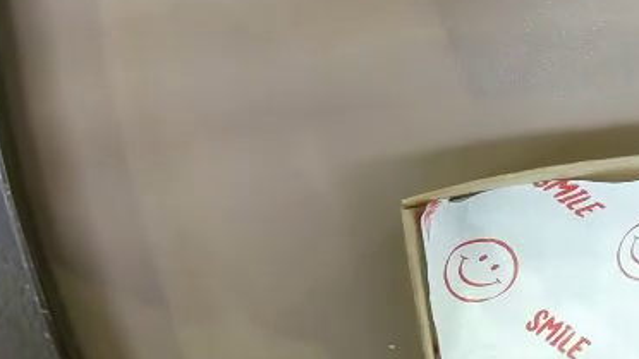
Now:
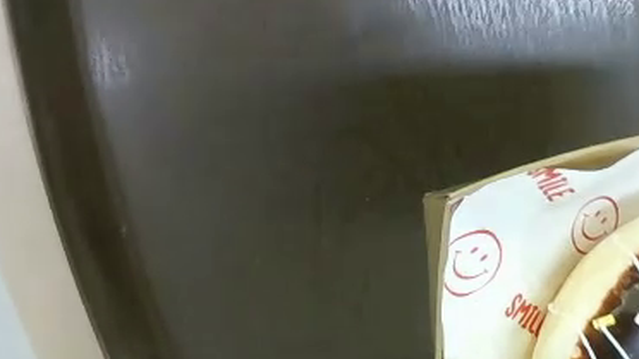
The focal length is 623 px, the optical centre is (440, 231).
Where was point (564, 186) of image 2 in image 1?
moved
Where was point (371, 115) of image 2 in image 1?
out of view
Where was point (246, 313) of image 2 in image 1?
out of view
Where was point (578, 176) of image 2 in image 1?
moved
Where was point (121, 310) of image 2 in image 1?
out of view
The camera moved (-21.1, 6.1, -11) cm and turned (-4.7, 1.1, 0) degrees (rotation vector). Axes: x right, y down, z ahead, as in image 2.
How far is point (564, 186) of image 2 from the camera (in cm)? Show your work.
Match in image 1: it moved, so can't triangulate
Estimated depth ≈ 15.0 cm
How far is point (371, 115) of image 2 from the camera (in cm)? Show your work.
Match in image 1: out of view, so can't triangulate
Estimated depth ≈ 25.5 cm
